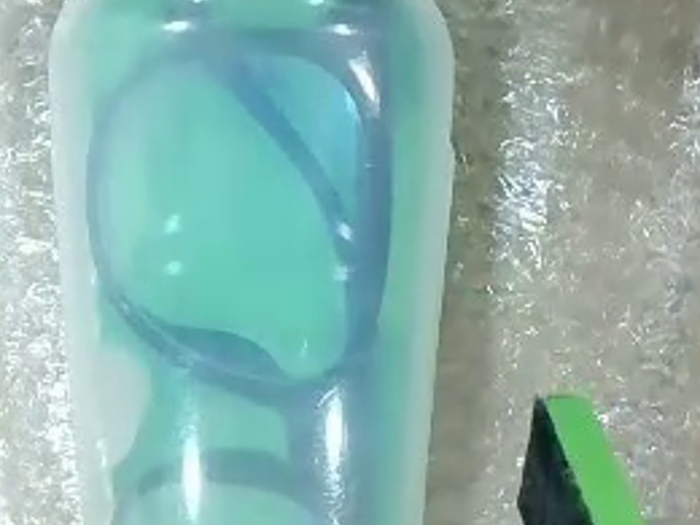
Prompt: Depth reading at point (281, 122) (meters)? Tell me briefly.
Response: Somewhere near 0.147 m.

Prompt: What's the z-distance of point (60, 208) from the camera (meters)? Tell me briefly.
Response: Roughly 0.157 m from the viewpoint.

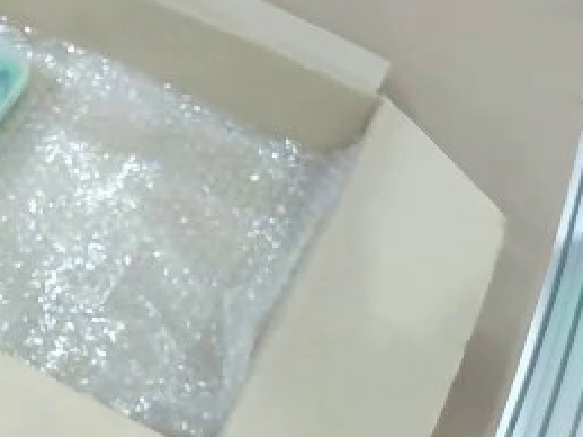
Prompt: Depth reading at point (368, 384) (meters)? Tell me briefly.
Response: Somewhere near 0.438 m.

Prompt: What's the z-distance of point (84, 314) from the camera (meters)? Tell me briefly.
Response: Roughly 0.498 m from the viewpoint.

